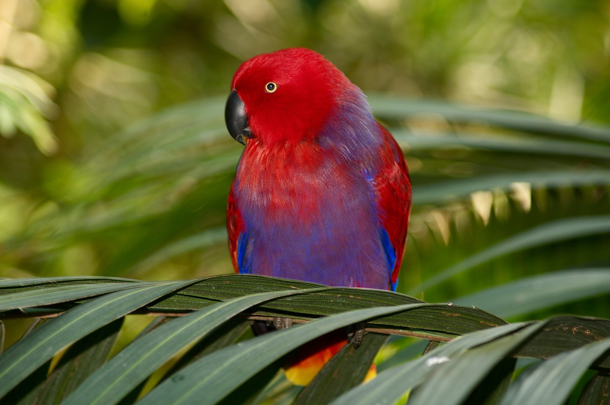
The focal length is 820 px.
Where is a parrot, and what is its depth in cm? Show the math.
Location: (312, 184)
Edges: (288, 50), (366, 377)
Apparent span = √((366 − 288)² + (377 − 50)²) = 336 px
Real span ≈ 26.0 cm
Depth = focal length × real span ÷ apparent span = 820 × 26.0 ÷ 336 = 63.5 cm
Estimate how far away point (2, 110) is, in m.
0.65
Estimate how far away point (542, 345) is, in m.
0.43
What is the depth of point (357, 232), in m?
0.62
